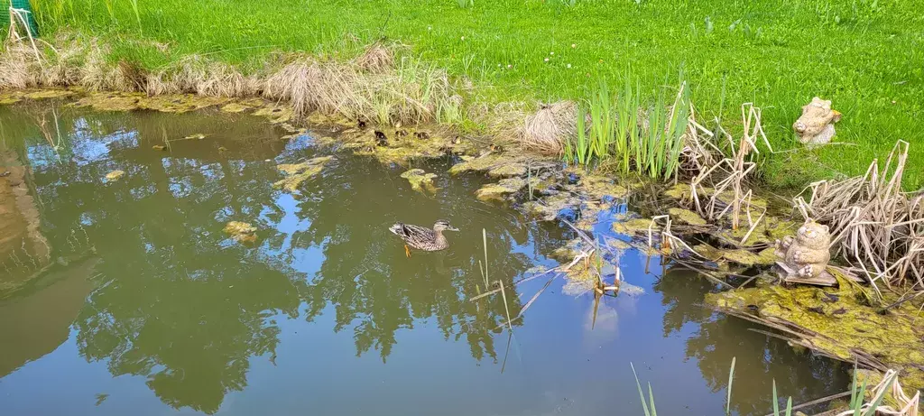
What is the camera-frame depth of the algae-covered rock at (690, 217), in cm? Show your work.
Edge pixels: (668, 210), (707, 223)
Physical span across the line of sight ~ 34.7 cm
Apparent span = sqrt((707 - 668)**2 + (223 - 210)**2) = 41 px
Focal length ~ 650 px
Distance from the camera = focal length * physical span / apparent span = 650 * 34.7 / 41 = 550.1 cm
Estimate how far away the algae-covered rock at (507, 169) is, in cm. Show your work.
Edge pixels: (487, 173), (526, 167)
Physical span across the line of sight ~ 39.8 cm
Apparent span = sqrt((526 - 487)**2 + (173 - 167)**2) = 39 px
Distance from the camera = focal length * physical span / apparent span = 650 * 39.8 / 39 = 663.3 cm
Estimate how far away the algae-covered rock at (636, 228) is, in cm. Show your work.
Edge pixels: (612, 228), (655, 225)
Physical span across the line of sight ~ 36.3 cm
Apparent span = sqrt((655 - 612)**2 + (228 - 225)**2) = 43 px
Distance from the camera = focal length * physical span / apparent span = 650 * 36.3 / 43 = 548.7 cm
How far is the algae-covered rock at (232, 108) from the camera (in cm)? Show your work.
Edge pixels: (220, 108), (248, 108)
Physical span across the line of sight ~ 38.0 cm
Apparent span = 248 - 220 = 28 px
Distance from the camera = focal length * physical span / apparent span = 650 * 38.0 / 28 = 882.1 cm
